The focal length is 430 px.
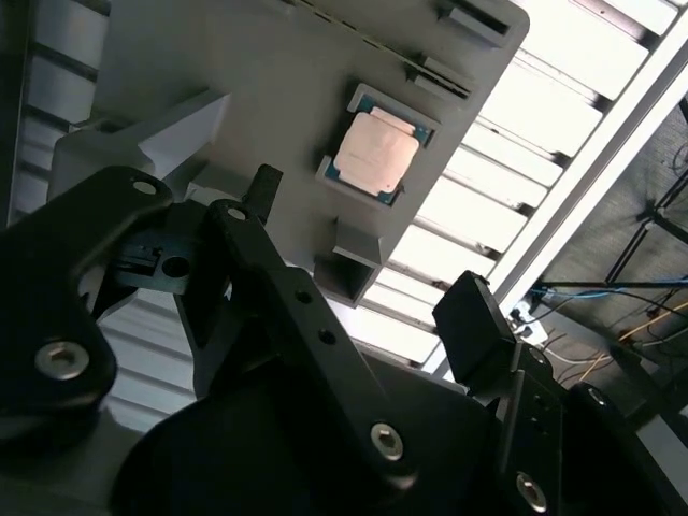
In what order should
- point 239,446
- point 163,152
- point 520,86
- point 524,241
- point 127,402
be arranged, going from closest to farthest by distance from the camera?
point 239,446 < point 163,152 < point 520,86 < point 524,241 < point 127,402

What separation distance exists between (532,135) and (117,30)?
0.857 ft

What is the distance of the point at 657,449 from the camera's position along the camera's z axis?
1.488 meters

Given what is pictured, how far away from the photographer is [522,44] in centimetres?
24.9

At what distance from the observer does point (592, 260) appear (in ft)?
4.061

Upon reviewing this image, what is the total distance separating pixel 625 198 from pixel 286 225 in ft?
3.888

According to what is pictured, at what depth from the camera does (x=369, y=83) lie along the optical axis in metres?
0.255

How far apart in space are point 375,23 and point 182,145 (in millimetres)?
129

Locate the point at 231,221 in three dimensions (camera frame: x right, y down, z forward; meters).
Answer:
(-0.027, -0.008, 0.103)

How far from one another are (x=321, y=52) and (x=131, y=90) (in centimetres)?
11.9

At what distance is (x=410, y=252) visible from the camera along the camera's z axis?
0.316m

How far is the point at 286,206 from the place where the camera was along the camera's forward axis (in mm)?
292

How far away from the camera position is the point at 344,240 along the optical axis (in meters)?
0.275

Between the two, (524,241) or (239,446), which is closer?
(239,446)

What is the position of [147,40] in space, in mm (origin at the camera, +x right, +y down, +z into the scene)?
(-113, -126, 245)

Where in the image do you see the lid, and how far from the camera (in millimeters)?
(375, 154), 260 millimeters

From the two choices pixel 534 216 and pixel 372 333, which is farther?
pixel 372 333

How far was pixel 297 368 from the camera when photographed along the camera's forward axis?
0.239 ft
